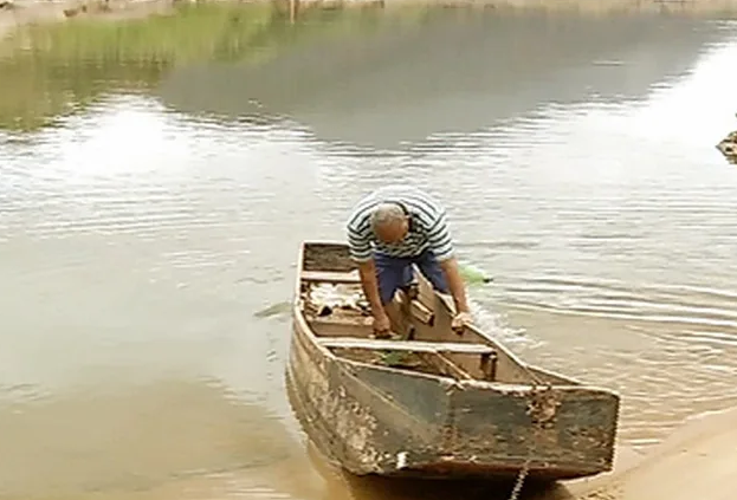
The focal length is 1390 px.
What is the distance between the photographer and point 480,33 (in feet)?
147

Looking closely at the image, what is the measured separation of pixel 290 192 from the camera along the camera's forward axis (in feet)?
54.7

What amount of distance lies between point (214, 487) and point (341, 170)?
10260 mm

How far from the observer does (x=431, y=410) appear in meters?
6.76

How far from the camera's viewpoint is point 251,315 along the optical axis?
11.6 metres

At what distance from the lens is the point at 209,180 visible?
1733cm

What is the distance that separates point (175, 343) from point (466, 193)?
22.1 ft

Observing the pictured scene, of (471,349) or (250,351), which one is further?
(250,351)

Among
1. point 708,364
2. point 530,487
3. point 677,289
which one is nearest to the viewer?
point 530,487

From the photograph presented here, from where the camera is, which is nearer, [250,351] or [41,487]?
[41,487]

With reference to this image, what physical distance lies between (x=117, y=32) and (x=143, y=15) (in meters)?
8.05

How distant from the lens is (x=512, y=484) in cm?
717

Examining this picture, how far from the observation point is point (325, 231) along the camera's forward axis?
14.6 m

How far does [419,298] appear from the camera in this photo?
9.00 metres

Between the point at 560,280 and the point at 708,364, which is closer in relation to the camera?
the point at 708,364

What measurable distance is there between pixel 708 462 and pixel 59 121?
52.0ft

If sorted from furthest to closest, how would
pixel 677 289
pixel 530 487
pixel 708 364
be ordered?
1. pixel 677 289
2. pixel 708 364
3. pixel 530 487

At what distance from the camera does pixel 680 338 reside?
1089 cm

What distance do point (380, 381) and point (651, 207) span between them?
9.82 metres

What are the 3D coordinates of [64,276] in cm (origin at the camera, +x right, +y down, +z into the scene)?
(-274, 23, 1260)

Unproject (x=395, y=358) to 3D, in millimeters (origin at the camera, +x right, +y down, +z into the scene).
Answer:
(161, 643, 8202)

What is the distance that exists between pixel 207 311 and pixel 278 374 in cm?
177

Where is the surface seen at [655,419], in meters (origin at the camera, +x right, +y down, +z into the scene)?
(1.88, 1.11, 9.05)
